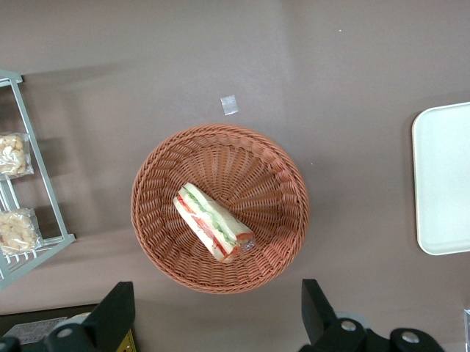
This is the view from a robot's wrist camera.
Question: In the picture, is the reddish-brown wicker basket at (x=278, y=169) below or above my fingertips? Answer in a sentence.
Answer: The reddish-brown wicker basket at (x=278, y=169) appears above the fingertips in the picture.

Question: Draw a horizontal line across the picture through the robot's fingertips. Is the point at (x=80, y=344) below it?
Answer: Yes.

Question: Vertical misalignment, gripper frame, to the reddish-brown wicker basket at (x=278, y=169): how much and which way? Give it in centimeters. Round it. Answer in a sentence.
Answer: Shift 2 cm up to line up.

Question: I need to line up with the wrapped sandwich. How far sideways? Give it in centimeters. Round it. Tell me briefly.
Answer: Maybe 2 cm left.

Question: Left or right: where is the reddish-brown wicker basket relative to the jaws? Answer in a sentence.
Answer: For the reddish-brown wicker basket, it's right.

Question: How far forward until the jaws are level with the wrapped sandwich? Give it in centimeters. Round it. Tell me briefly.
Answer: Estimated 26 cm.

